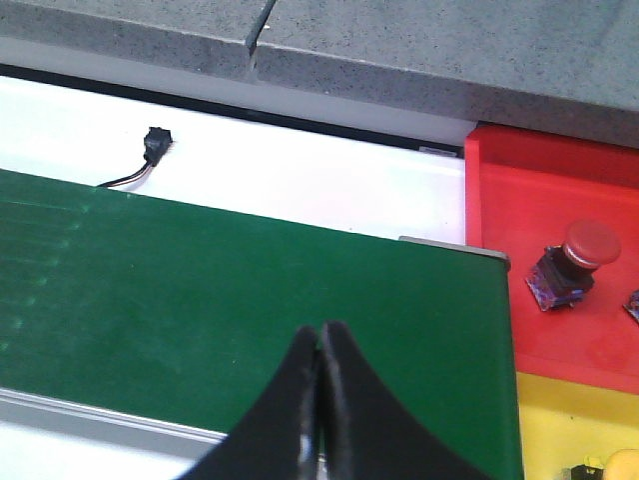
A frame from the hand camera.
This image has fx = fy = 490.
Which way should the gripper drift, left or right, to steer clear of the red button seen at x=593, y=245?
left

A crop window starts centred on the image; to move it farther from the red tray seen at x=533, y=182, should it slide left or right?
left

